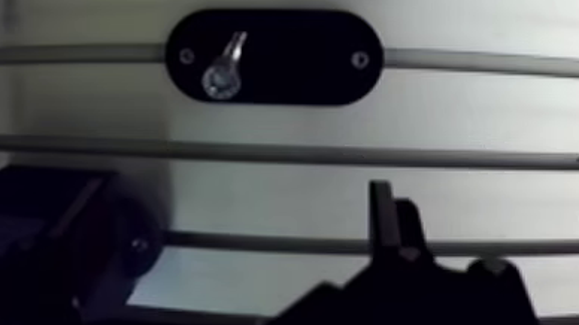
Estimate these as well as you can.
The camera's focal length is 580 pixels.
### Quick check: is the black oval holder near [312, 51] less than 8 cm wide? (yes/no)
Yes.

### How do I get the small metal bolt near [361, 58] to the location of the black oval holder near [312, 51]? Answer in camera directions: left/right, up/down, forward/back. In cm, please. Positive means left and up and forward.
(2.3, 0.3, -0.1)

